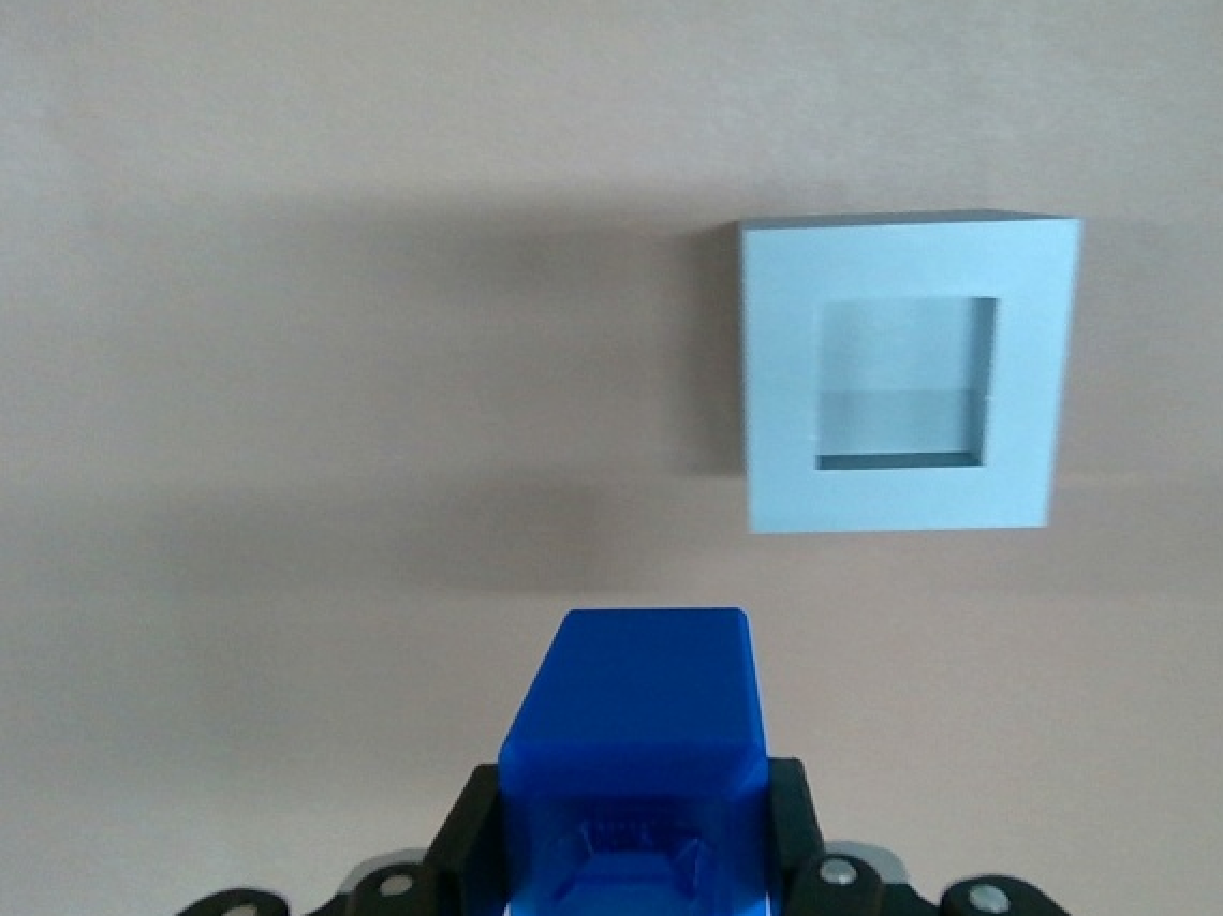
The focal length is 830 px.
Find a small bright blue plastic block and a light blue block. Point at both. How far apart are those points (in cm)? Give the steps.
Small bright blue plastic block: pixel (634, 807), depth ≈ 13.4 cm
Light blue block: pixel (904, 378), depth ≈ 24.3 cm
Gap across the image ≈ 11.1 cm
Depth gap = 24.3 - 13.4 = 10.9 cm
Straight-line distance = √(gap across the image² + depth gap²) = √(11.1² + 10.9²) = 15.6 cm
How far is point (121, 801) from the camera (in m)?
0.39
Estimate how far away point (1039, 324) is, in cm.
22.8
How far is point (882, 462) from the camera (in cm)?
24.8
